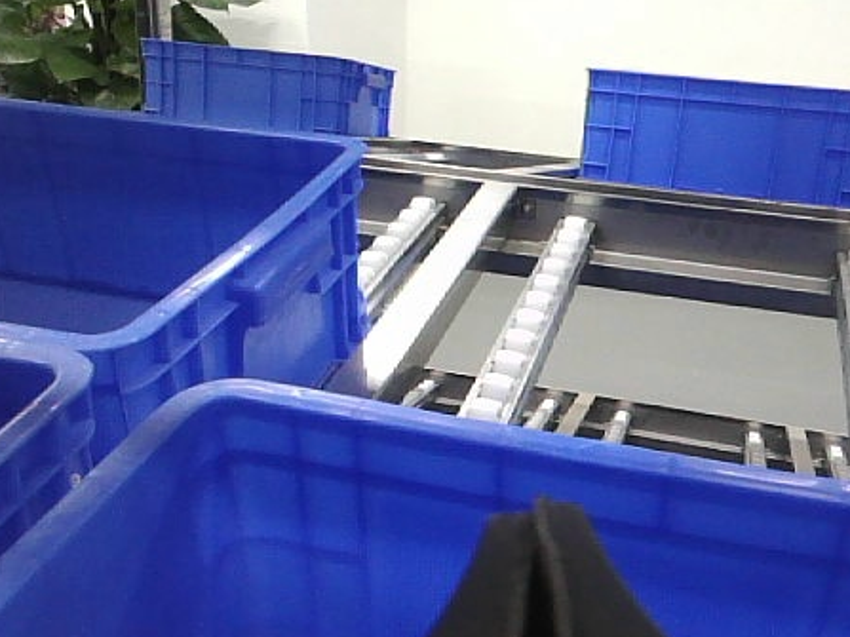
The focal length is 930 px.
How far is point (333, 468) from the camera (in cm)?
41.8
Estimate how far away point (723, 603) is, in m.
0.40
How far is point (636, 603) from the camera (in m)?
0.09
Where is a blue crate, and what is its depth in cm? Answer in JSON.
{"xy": [212, 84], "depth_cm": 182.9}
